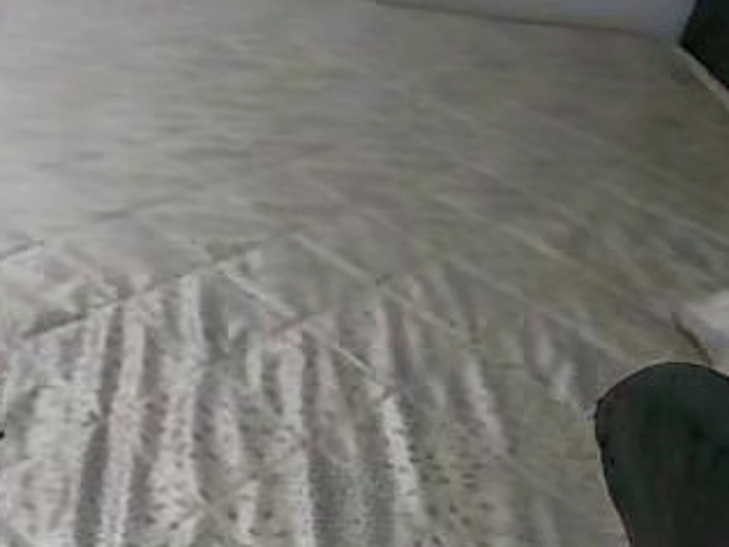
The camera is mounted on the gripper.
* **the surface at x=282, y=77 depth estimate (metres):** 1.107
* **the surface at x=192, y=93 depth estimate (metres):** 1.022
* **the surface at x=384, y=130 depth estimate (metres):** 1.046
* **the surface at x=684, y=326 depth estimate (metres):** 0.839
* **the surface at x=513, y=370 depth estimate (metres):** 0.744
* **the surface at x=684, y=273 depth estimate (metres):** 0.930
